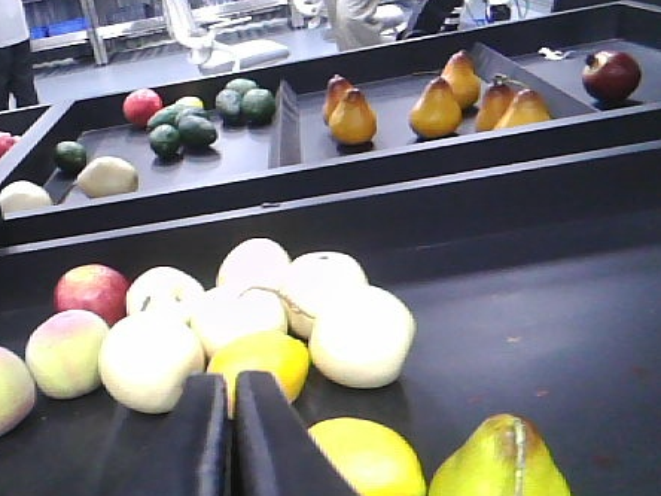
Along the viewing direction, how far away is the yellow round fruit at (374, 459)?
Answer: 0.439 meters, roughly.
Is the yellow round fruit at (374, 459) on the gripper's right or left side?
Answer: I'd say right.
In the camera on the hand, the yellow round fruit at (374, 459) is how much up or down from the gripper center line?
Answer: Roughly 0.207 meters down.
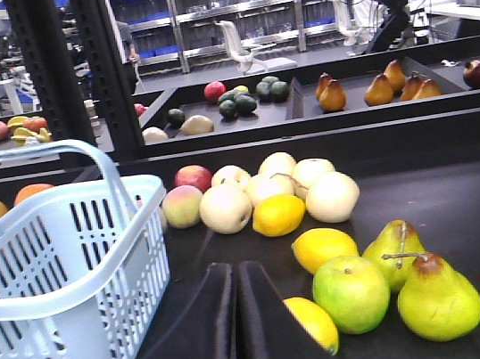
Along the viewing direction, how far away is the basket at (48, 313)?
Answer: 0.368 meters, roughly.
Is the basket at (48, 313) on the gripper's right or left side?
Answer: I'd say left.
In the camera on the hand, the basket at (48, 313) is how much up or down from the gripper center line?
Answer: Roughly 0.159 meters down.
